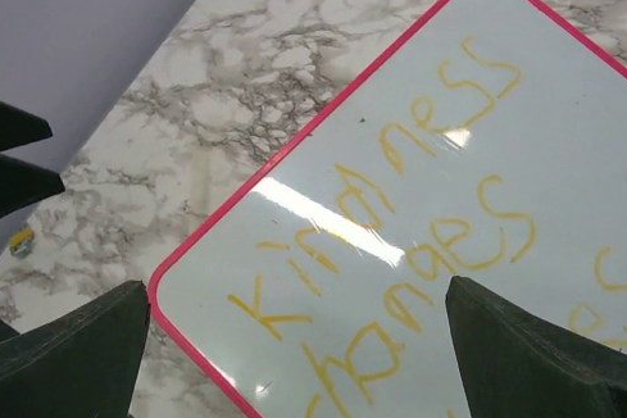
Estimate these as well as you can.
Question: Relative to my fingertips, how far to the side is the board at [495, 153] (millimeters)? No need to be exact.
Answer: That's 128mm to the right.

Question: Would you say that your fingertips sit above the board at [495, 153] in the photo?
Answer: No.

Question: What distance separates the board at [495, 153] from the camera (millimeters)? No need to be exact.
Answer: Roughly 339mm.

